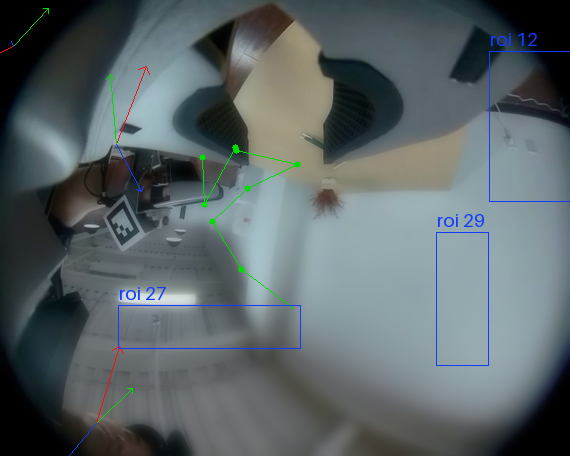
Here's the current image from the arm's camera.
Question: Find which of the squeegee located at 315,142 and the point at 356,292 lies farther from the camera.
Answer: The point at 356,292

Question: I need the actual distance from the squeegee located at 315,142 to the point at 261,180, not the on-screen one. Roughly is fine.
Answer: Approximately 1.5 m

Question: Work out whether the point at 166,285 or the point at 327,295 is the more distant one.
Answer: The point at 166,285

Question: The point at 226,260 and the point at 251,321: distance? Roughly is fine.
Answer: Approximately 2.0 m

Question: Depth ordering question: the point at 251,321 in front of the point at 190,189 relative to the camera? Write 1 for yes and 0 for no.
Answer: 0

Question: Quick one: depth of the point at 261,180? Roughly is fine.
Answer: Approximately 1.9 m

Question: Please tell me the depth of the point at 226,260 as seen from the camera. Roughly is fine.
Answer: Approximately 3.3 m

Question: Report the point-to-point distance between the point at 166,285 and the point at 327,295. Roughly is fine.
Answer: Approximately 3.2 m

